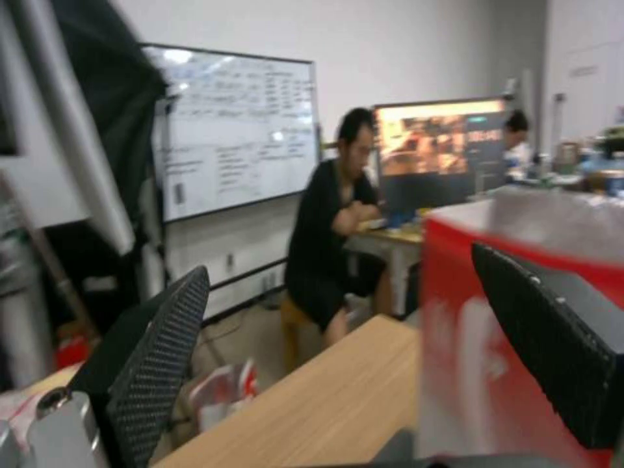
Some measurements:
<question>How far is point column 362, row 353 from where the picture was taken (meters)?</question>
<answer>0.713 meters</answer>
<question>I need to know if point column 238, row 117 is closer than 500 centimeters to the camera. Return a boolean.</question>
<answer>True</answer>
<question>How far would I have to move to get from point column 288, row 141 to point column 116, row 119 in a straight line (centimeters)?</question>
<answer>188.5 centimeters</answer>
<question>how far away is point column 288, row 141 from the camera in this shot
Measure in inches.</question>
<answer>106.6 inches</answer>
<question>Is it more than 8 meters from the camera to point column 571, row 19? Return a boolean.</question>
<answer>False</answer>
